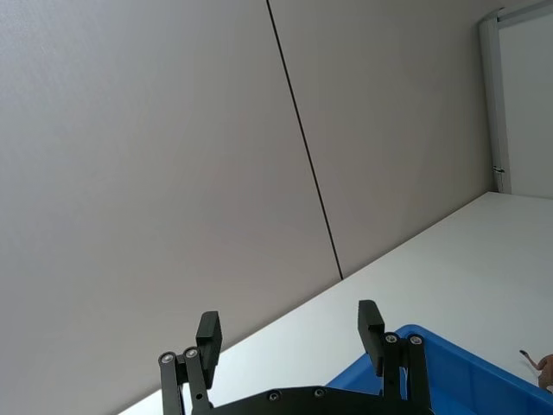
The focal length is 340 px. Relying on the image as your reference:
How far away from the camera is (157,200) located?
45.5cm

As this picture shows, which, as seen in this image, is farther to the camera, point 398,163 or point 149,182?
point 398,163

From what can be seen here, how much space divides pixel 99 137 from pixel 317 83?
12.73 inches

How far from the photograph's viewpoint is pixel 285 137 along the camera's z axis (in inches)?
20.72

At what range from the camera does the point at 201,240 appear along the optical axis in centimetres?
49.0

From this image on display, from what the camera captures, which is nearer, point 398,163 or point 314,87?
point 314,87

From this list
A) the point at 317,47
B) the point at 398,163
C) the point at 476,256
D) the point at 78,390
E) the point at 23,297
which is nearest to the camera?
the point at 23,297

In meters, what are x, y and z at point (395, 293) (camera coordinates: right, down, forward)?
(0.184, 0.142, 0.531)

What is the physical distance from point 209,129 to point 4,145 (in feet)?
0.76

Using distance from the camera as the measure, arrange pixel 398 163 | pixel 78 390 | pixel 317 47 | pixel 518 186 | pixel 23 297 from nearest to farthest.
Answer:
pixel 23 297
pixel 78 390
pixel 317 47
pixel 398 163
pixel 518 186

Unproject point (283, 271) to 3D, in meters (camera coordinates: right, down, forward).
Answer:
(0.010, 0.113, 0.560)

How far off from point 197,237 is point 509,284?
0.45 meters

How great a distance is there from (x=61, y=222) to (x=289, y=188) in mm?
313

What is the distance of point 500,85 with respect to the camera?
2.134 feet

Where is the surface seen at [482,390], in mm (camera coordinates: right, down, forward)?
(183, 168, 302)

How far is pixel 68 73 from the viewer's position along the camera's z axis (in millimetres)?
389

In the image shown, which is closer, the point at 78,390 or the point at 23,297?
the point at 23,297

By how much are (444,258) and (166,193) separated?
466 mm

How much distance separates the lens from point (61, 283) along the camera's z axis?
1.368ft

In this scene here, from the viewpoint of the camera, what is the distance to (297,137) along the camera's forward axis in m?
0.54

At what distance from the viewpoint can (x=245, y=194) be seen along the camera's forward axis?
20.14 inches

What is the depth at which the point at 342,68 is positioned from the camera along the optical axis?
1.801 ft

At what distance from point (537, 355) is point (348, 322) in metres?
0.22
